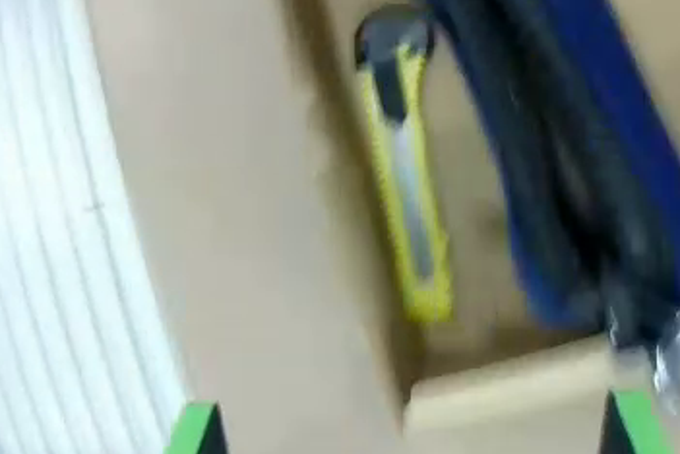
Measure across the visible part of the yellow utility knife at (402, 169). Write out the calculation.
True size ≈ 14.7 cm
Edges: (391, 5), (414, 321)
Size in pixels = √((414 - 391)² + (321 - 5)²) = 317 px
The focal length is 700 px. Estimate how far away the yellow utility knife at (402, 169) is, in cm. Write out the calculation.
Depth = focal length × true size / size in pixels = 700 × 14.7 / 317 = 32.5 cm
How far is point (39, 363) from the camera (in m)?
0.515
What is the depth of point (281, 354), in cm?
34.6
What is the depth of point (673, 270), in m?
0.221
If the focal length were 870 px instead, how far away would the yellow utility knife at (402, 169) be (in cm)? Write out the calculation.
Depth = focal length × true size / size in pixels = 870 × 14.7 / 317 = 40.3 cm
